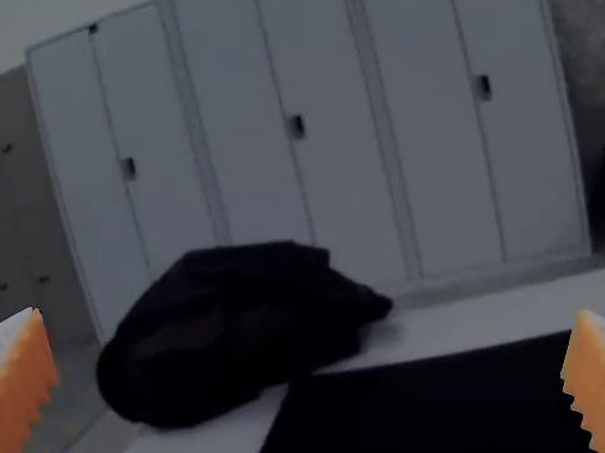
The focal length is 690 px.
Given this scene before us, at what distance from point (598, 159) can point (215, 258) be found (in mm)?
3505

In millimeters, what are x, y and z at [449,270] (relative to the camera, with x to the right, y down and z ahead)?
(809, 244, 3706)

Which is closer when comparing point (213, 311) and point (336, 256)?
point (213, 311)

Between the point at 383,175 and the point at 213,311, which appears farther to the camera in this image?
the point at 383,175

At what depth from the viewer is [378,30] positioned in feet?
11.314

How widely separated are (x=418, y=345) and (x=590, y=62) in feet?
11.231

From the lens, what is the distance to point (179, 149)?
3808mm

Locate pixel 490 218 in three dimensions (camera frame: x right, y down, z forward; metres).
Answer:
(1.016, -0.042, 3.598)

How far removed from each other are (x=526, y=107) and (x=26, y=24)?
313.2 cm

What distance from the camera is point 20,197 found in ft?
13.165

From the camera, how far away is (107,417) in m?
2.956

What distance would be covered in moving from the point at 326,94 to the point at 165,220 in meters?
1.189

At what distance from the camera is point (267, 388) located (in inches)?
39.06

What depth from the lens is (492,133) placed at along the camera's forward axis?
3.480m

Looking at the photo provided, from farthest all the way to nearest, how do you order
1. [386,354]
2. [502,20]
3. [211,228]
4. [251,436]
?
1. [211,228]
2. [502,20]
3. [386,354]
4. [251,436]

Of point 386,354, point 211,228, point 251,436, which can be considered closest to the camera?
point 251,436

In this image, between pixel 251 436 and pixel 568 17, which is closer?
pixel 251 436

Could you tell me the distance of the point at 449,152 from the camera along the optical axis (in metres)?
3.552

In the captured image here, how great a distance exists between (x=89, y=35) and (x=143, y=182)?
3.118ft

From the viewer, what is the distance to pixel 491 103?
3.438 meters

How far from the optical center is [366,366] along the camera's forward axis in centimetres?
95.8

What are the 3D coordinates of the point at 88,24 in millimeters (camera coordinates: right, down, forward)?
(-1273, -1195, 3712)

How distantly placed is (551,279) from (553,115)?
0.868 meters
